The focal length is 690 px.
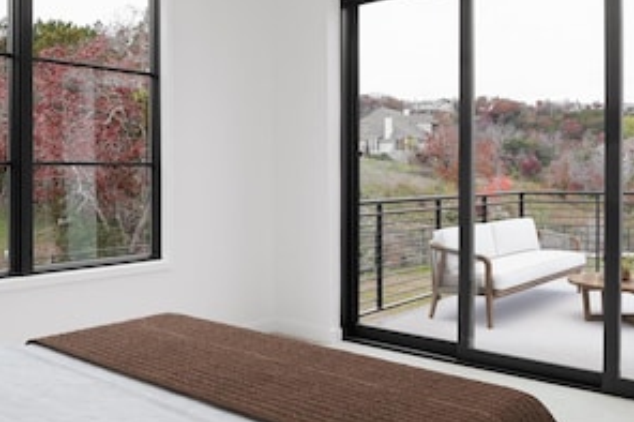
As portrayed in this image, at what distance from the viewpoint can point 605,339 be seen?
11.8ft

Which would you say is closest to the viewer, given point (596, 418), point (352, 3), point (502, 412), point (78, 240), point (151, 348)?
point (502, 412)

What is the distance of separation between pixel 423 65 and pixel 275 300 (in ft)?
6.43

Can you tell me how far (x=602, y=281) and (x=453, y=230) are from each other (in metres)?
0.89

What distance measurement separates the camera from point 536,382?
383 centimetres

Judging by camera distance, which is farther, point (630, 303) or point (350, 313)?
point (350, 313)

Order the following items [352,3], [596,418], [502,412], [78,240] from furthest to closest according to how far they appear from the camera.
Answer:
[352,3] > [78,240] > [596,418] > [502,412]

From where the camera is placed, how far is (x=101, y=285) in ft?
12.9

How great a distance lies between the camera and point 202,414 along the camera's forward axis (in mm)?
1742

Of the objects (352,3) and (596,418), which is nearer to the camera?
(596,418)

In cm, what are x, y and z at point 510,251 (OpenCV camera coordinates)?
(112, 23, 409)

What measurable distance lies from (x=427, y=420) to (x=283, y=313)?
337 centimetres

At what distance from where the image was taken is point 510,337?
13.6ft

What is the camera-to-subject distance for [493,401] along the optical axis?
1.79 m

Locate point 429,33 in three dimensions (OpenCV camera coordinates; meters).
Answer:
(0.70, -1.12, 4.31)

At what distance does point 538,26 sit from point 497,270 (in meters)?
1.42

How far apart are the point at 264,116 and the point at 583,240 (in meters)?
2.25

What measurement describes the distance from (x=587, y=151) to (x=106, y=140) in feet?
8.85

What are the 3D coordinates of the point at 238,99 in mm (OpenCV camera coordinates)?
(-535, -761, 4664)

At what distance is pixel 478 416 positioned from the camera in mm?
1682

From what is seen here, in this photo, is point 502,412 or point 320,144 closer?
point 502,412

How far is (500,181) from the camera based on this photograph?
403 cm

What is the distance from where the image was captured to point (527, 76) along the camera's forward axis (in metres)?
3.91
